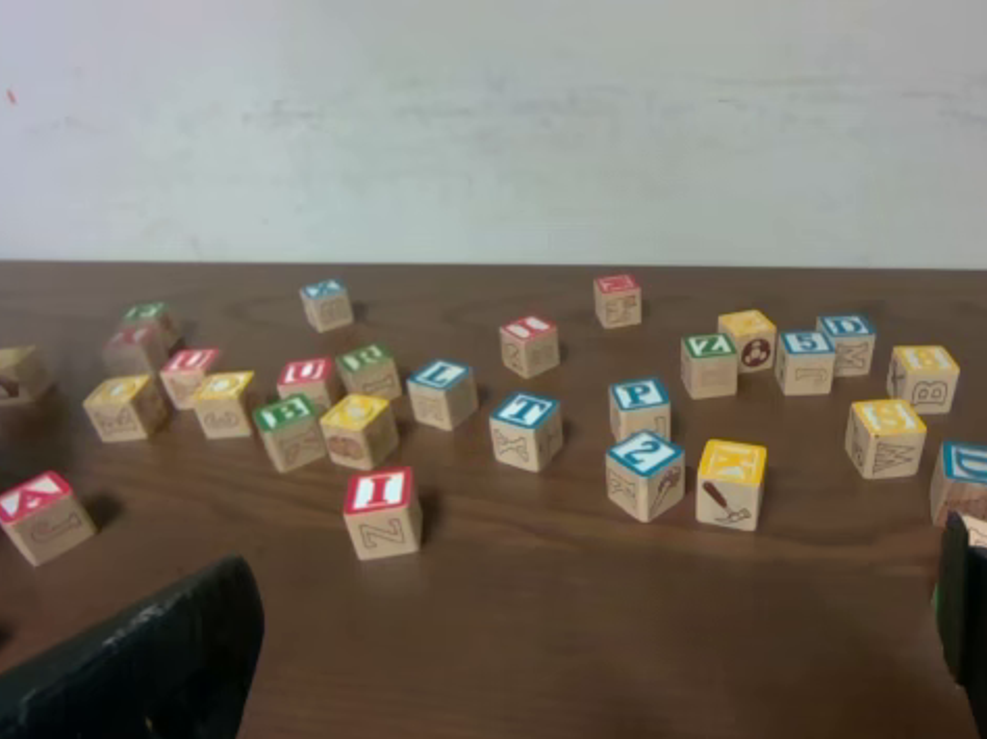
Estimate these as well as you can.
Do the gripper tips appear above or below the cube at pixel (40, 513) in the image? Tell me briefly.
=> The gripper tips appear below the cube at pixel (40, 513) in the image.
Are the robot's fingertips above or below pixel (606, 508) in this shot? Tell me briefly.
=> In the shot, the robot's fingertips are below pixel (606, 508).
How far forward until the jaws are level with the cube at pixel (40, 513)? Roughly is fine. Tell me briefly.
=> Approximately 198 mm.
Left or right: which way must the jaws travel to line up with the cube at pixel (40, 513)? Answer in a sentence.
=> I'd say left.
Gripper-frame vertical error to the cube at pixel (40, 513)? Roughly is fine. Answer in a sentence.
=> Move 130 mm down.
